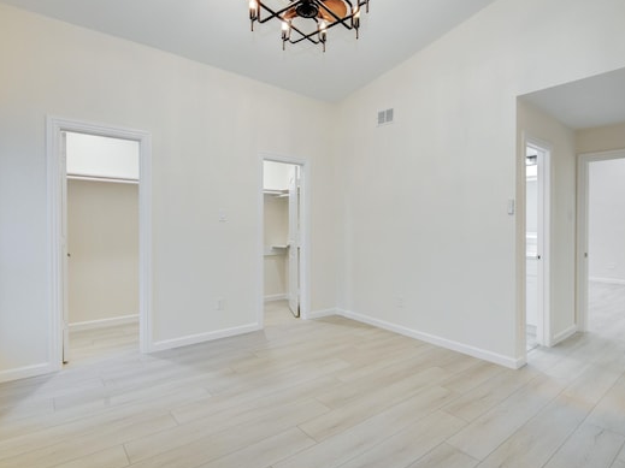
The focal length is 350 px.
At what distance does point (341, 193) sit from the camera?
5.02 meters

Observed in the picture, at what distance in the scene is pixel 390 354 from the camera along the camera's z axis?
11.4 ft

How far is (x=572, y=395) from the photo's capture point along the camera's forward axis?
2540mm

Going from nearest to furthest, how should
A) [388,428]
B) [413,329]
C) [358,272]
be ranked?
1. [388,428]
2. [413,329]
3. [358,272]

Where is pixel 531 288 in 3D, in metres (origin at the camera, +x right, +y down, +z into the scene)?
(2.60, 0.64, 3.96)

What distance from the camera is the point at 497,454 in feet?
6.26

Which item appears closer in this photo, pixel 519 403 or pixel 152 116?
pixel 519 403

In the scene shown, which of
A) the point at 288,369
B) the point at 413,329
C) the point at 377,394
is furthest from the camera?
the point at 413,329

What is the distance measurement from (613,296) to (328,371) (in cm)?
596

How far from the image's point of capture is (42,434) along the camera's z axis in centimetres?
226

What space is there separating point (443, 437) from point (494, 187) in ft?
7.17

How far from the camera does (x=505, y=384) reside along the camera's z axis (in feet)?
9.00

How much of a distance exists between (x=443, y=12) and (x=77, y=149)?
4.27m

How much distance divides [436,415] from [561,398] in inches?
40.6

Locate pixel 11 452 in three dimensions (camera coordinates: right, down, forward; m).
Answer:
(-1.68, 1.23, 2.09)

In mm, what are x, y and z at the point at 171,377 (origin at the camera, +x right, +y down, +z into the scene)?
(-1181, 1213, 3052)

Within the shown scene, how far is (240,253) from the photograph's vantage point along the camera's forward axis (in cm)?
419

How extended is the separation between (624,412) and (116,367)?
4.05 meters

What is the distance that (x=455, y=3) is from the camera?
3.12 meters

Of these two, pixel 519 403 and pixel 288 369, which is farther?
pixel 288 369

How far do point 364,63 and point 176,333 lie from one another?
3.69 meters

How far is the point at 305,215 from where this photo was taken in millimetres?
4764

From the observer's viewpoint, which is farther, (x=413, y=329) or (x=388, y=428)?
(x=413, y=329)
